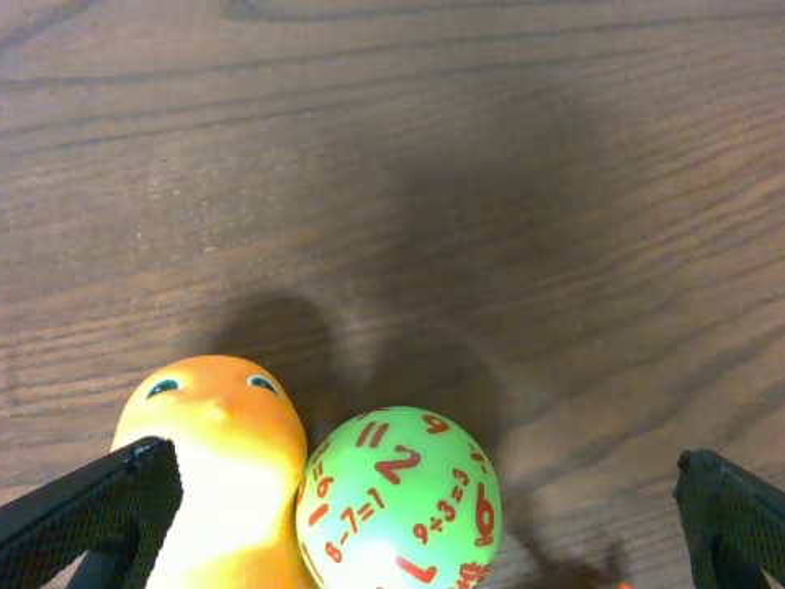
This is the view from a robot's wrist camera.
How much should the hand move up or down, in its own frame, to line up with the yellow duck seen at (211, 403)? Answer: 0.023 meters down
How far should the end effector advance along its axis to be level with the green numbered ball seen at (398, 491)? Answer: 0.039 meters
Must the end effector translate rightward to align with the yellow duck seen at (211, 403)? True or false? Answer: false
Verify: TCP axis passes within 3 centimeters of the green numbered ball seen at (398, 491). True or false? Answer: false
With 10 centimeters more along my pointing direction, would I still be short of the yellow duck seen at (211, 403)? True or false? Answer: false
